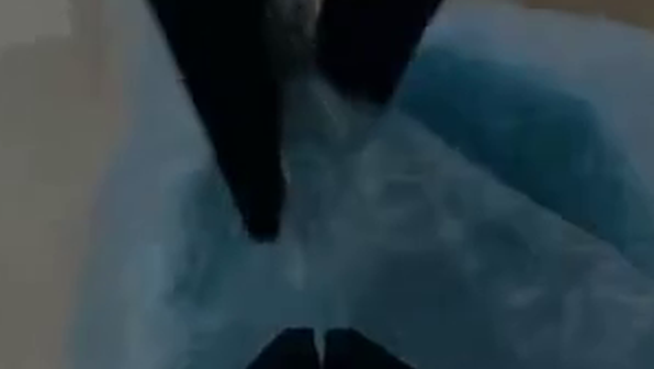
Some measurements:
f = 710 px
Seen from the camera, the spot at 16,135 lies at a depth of 20.1 centimetres.
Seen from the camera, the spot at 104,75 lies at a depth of 20.3 centimetres.
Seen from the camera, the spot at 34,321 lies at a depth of 20.3 centimetres.
